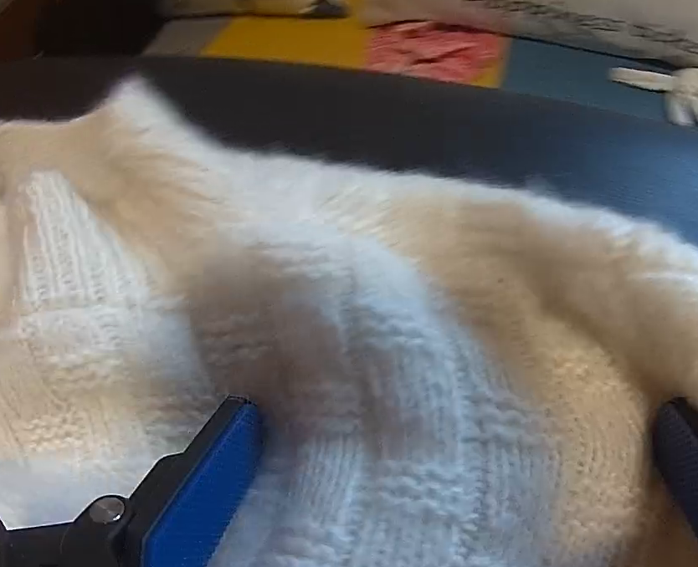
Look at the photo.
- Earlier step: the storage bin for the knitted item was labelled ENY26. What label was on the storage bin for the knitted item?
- ENY26
- Say the depth of point [187, 6]. Measure in centimeters. Answer in JSON.
- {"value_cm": 62.5}
- How far away from the viewer does the pink cloth @ [430, 47] sit in centimeters? Answer in JSON.
- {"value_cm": 48.9}
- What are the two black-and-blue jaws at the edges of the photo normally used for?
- They are used to grip and pick up objects.
- Tell me the distance from the camera to point [692, 38]. Measure in centimeters. Answer in JSON.
- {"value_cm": 38.8}
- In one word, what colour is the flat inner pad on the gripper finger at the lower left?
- Blue
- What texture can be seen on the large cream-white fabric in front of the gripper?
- It has a fuzzy knit texture with ribbed and bumpy stitched blocks.
